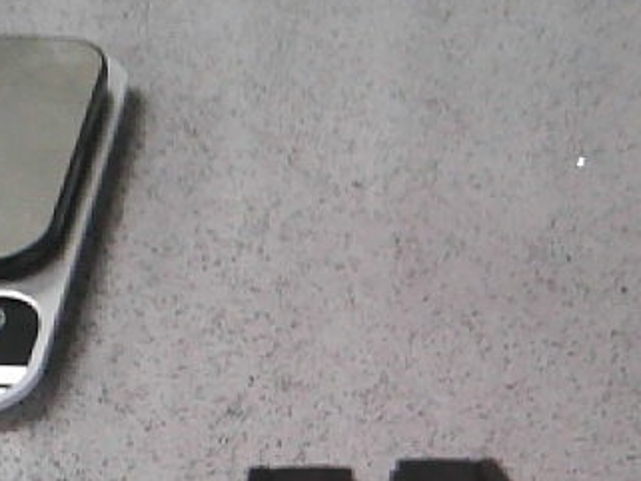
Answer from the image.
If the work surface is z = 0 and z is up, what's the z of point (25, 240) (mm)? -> 36
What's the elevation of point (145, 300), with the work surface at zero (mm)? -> 0
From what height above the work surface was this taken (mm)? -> 304
